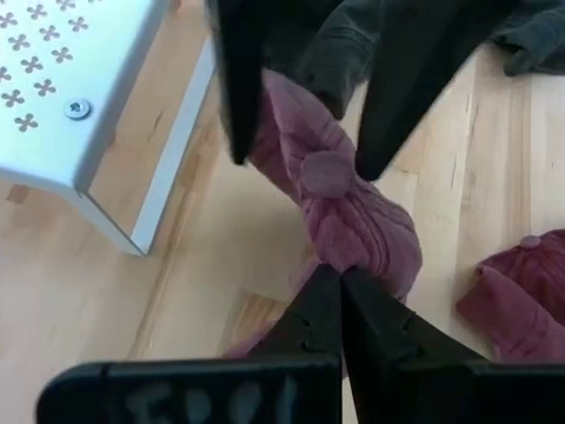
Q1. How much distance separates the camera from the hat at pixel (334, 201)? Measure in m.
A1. Roughly 0.109 meters

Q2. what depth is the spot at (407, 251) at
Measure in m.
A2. Roughly 0.115 meters

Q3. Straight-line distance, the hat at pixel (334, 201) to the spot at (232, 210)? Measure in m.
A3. Roughly 0.205 meters

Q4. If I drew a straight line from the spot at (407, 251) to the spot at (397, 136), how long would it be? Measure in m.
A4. Roughly 0.035 meters

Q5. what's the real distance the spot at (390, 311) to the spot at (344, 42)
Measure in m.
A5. Roughly 0.283 meters

